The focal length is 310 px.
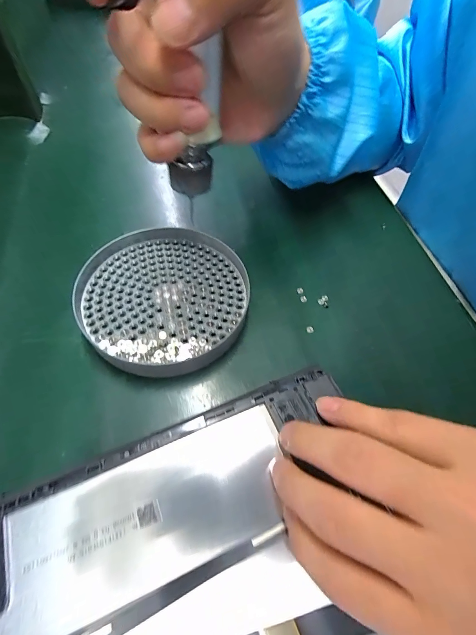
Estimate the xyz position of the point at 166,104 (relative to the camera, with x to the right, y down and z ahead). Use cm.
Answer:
(-3.3, -9.8, 14.0)

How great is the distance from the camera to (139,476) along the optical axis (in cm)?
14.8

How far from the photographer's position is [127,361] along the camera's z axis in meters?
0.182

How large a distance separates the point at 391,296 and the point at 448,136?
0.121 m

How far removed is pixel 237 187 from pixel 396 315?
0.581 feet

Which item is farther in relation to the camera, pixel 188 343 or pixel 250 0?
pixel 188 343

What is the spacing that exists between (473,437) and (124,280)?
213 mm

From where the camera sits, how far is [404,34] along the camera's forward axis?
23.7cm

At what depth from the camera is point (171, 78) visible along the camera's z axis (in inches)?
5.21

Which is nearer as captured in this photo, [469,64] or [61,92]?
[469,64]

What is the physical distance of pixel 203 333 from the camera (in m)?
0.200

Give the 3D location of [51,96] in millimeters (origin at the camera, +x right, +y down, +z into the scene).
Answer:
(-227, -269, 374)

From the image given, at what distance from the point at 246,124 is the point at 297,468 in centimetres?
18.6

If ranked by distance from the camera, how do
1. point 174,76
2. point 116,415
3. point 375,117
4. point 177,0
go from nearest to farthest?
1. point 177,0
2. point 174,76
3. point 116,415
4. point 375,117

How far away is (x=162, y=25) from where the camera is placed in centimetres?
11.7

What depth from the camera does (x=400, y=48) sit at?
23.8cm

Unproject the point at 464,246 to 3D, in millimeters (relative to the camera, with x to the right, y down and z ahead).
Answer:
(173, -54, 234)

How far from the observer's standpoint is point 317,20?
0.173m

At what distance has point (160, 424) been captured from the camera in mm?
175

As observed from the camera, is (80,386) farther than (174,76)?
Yes

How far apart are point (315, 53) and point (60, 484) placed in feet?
0.871

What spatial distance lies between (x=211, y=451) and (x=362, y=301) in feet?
0.534

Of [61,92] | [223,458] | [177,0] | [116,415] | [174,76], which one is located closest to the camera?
[177,0]
